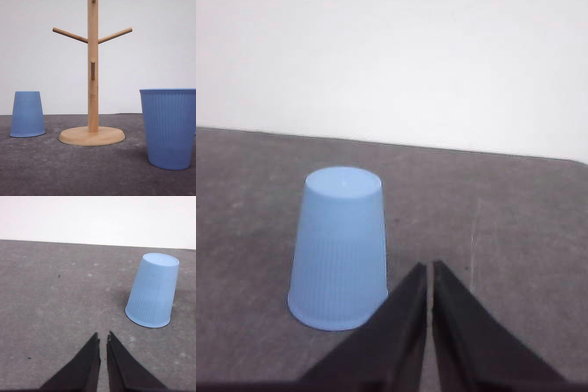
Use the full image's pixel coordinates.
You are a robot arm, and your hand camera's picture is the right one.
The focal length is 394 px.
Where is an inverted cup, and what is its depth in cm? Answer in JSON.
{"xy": [340, 248], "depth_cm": 28.9}
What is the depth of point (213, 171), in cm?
53.8
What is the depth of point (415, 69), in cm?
69.3
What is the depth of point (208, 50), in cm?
66.2
